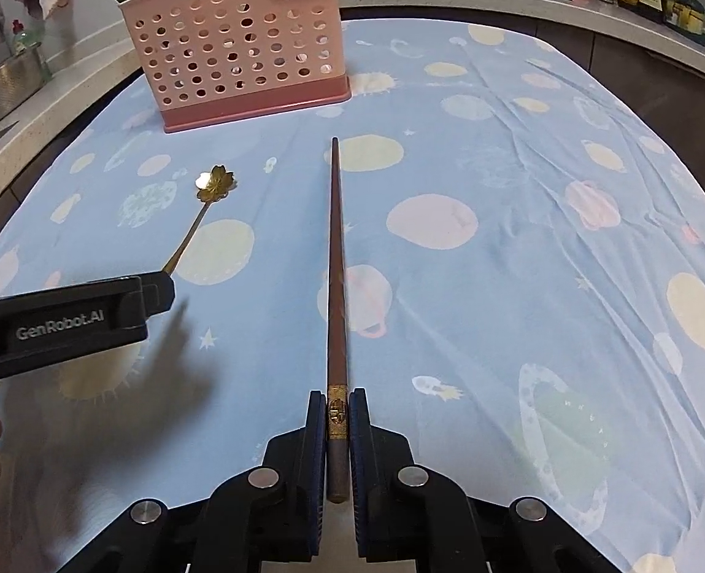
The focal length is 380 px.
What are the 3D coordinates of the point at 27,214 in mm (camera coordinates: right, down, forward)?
(-320, -78, 271)

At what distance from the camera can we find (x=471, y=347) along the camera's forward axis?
15.2cm

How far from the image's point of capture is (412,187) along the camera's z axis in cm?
22.1

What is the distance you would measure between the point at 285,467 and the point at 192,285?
5.34 inches

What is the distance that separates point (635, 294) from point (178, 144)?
355mm

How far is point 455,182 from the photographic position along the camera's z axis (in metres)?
0.221

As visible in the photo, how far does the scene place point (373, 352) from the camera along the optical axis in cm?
15.5

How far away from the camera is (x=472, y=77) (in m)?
0.334

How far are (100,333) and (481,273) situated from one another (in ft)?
0.532

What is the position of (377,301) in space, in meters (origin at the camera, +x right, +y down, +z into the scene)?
(0.011, 0.007, 0.171)

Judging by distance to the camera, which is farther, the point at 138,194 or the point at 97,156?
the point at 97,156

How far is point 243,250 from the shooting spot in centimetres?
20.0

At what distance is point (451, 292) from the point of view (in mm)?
170

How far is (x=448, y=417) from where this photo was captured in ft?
0.442

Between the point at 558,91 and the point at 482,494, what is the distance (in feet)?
1.253

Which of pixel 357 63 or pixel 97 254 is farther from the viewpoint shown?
pixel 357 63

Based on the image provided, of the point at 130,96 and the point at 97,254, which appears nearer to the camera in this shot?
the point at 97,254
